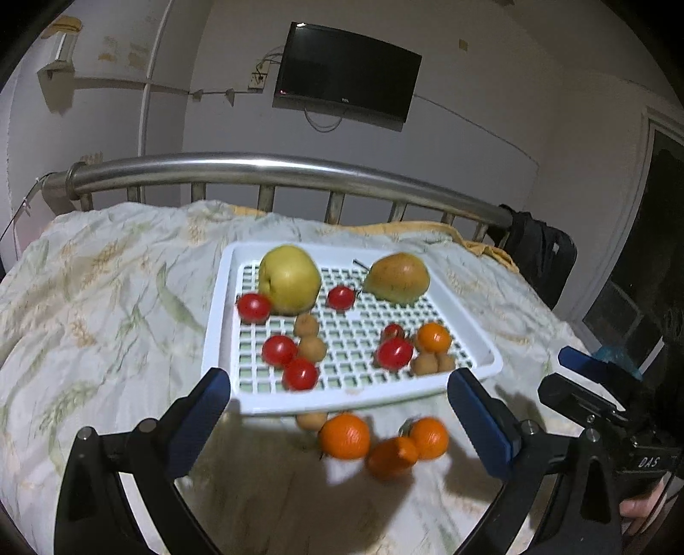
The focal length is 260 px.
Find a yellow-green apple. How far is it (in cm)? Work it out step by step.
Location: (290, 278)
Edge pixels: (264, 295), (315, 264)
Size in pixels = √((315 - 264)² + (295 - 264)²) = 60 px
Real size ≈ 6.2 cm
Depth = focal length × real size / size in pixels = 260 × 6.2 / 60 = 26.9 cm
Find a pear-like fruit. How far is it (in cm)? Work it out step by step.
Location: (400, 278)
Edge pixels: (370, 266), (427, 290)
Size in pixels = √((427 - 370)² + (290 - 266)²) = 62 px
Real size ≈ 8.1 cm
Depth = focal length × real size / size in pixels = 260 × 8.1 / 62 = 34.0 cm
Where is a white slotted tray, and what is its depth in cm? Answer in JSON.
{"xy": [222, 342], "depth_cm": 21.6}
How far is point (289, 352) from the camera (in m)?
0.219
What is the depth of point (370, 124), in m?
1.292
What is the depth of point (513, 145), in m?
1.469
